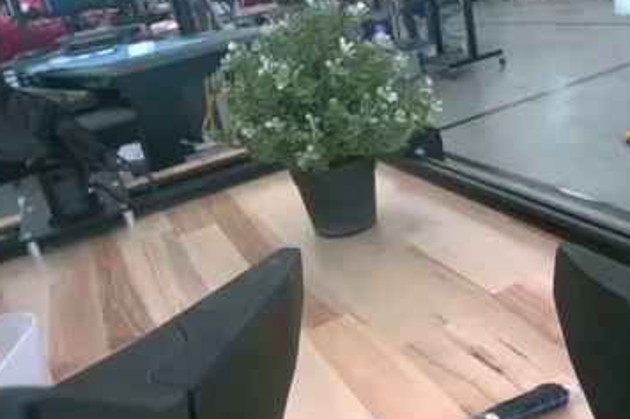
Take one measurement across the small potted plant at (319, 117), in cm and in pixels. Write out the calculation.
Physical size ≈ 14.7 cm
Edges: (277, 161), (391, 43)
Apparent size = √((391 - 277)² + (161 - 43)²) = 164 px
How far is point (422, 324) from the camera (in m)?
0.407
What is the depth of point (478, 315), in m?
0.407
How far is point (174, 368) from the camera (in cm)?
6.2
